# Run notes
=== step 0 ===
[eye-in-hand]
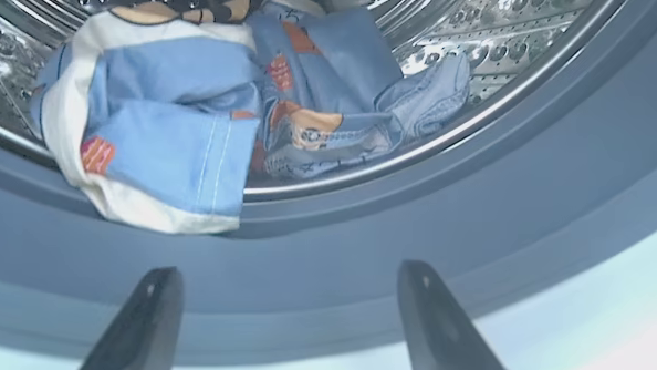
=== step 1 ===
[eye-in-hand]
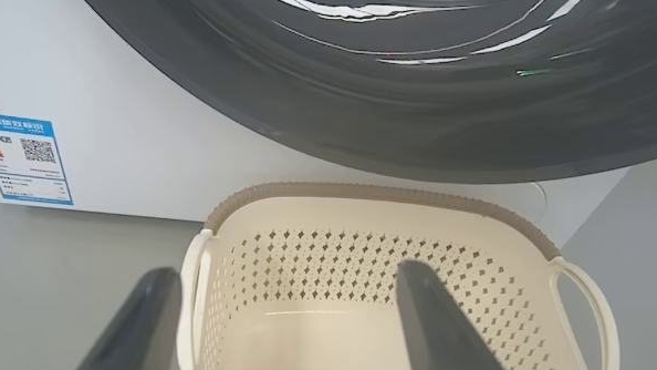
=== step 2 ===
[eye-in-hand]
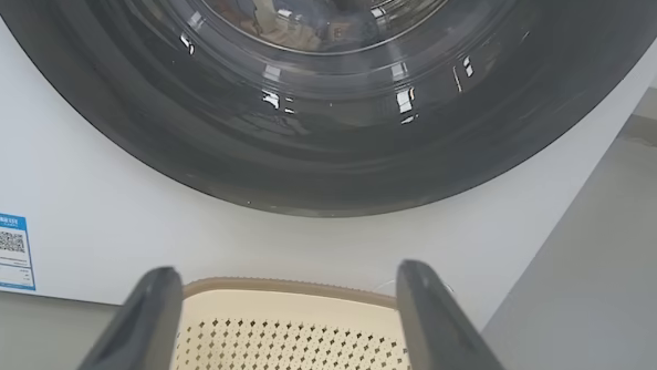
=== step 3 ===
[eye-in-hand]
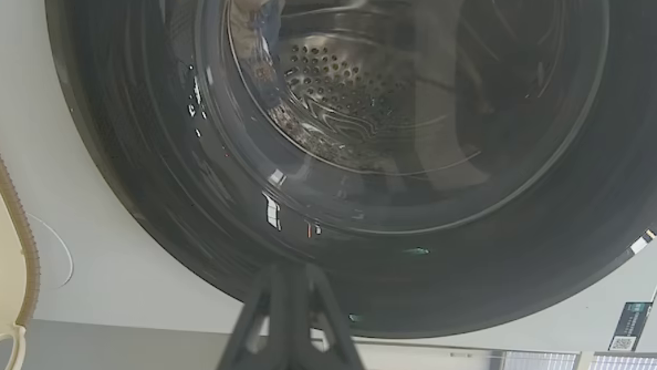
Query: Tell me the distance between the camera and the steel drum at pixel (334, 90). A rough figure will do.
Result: Roughly 0.42 meters from the viewpoint.
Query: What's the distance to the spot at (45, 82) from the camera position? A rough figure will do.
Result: 0.41 meters from the camera.
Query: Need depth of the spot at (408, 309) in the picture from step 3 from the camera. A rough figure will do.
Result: Around 0.44 meters.
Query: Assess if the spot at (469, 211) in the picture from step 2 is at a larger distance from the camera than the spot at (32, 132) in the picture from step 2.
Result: Yes
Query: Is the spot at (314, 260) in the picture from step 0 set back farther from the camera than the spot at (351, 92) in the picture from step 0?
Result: No
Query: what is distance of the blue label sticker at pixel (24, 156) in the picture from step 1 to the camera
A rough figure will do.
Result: About 0.43 meters from the camera.
